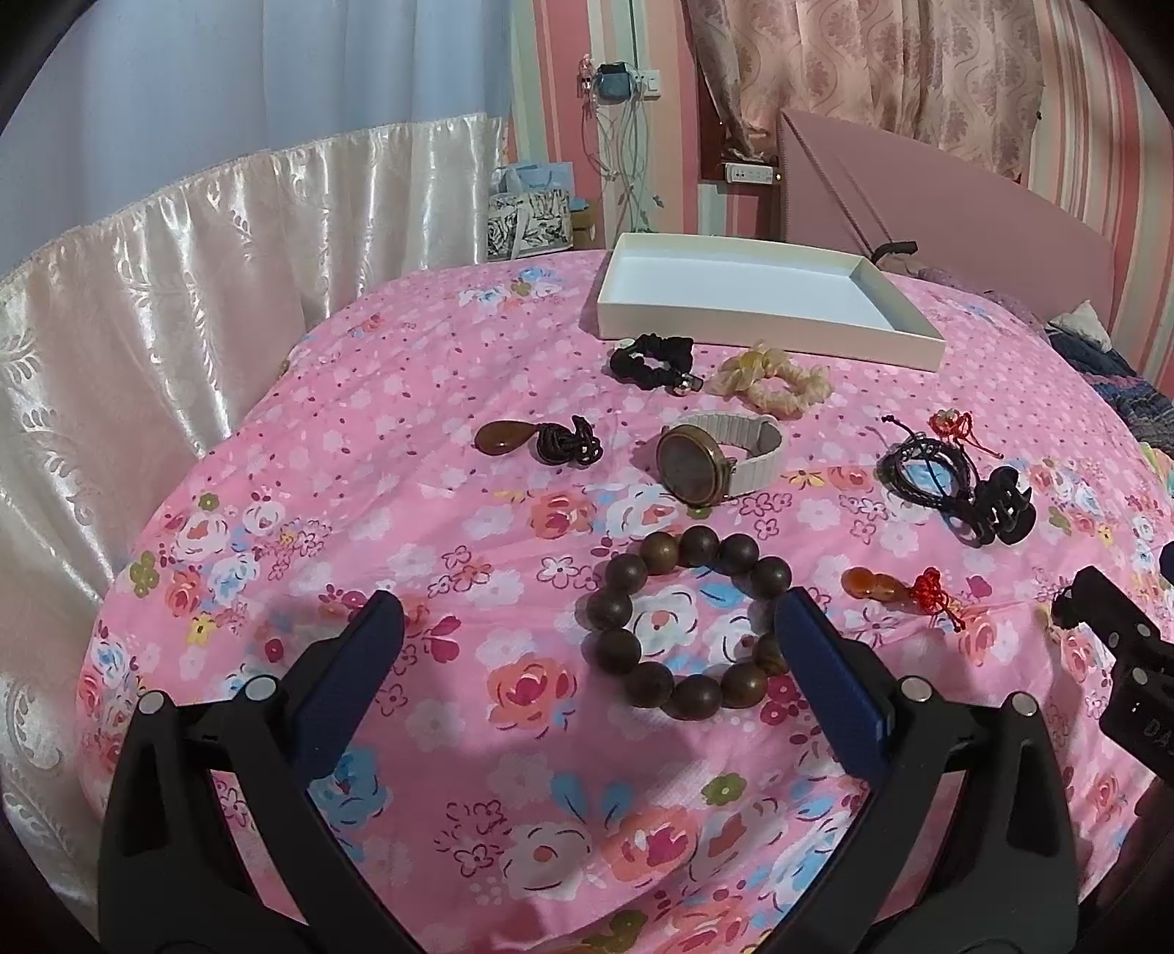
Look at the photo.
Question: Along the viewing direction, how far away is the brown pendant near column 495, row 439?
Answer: Somewhere near 28.4 centimetres.

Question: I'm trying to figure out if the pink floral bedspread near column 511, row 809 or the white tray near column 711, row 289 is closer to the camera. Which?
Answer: The pink floral bedspread is nearer the lens.

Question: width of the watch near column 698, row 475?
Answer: It's about 6.8 centimetres across.

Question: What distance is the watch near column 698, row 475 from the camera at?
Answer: Maybe 22.9 centimetres.

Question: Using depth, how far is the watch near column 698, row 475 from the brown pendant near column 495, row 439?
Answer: Approximately 12.9 centimetres.

